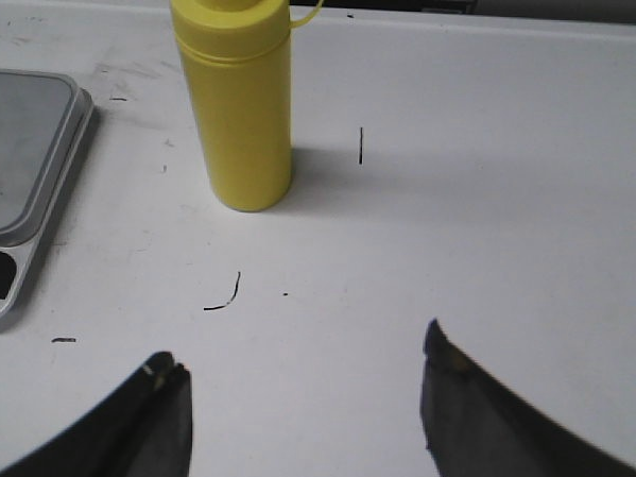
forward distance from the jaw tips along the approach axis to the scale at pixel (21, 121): 0.290 m.
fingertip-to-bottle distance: 0.194 m.
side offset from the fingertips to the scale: Left: 0.202 m.
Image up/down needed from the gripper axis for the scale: Up.
